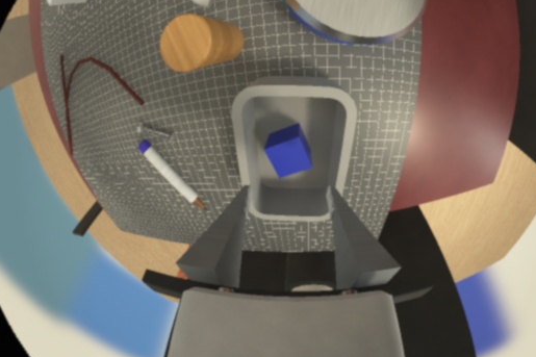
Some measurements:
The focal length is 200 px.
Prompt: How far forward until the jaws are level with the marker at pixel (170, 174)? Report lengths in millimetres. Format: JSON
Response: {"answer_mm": 56}

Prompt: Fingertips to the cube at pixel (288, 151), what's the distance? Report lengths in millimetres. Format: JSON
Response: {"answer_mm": 34}

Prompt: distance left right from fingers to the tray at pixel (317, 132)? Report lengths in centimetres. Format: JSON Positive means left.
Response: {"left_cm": -2.1}

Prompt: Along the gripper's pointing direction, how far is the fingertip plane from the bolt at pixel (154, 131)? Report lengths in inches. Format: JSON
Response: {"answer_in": 2.4}

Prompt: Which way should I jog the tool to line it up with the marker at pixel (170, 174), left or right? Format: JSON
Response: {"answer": "left"}

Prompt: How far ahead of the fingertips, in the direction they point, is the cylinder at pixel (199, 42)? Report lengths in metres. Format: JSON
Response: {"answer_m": 0.009}

